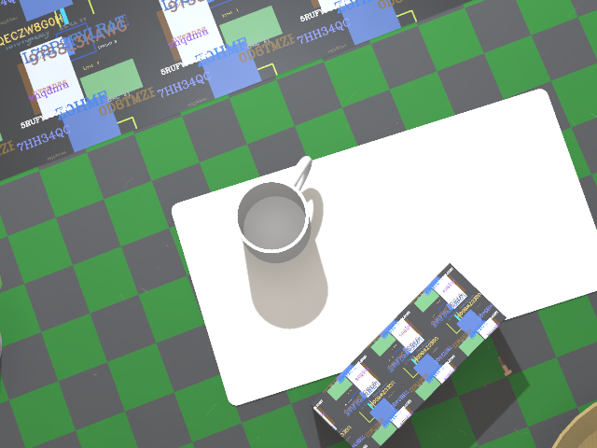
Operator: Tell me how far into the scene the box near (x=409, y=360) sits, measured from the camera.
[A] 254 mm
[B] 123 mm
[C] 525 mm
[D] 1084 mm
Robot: D
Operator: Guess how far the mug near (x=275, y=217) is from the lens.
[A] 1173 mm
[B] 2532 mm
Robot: A
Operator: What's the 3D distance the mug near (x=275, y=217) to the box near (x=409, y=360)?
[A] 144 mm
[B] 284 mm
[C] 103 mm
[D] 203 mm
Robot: D
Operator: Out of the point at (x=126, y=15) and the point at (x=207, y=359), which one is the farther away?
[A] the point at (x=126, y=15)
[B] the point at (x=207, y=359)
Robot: A
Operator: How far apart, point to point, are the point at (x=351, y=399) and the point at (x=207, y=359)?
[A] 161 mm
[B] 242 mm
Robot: A
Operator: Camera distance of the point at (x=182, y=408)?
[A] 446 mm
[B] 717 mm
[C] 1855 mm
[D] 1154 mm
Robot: D
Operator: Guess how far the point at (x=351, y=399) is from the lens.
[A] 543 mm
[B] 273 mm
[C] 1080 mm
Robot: C
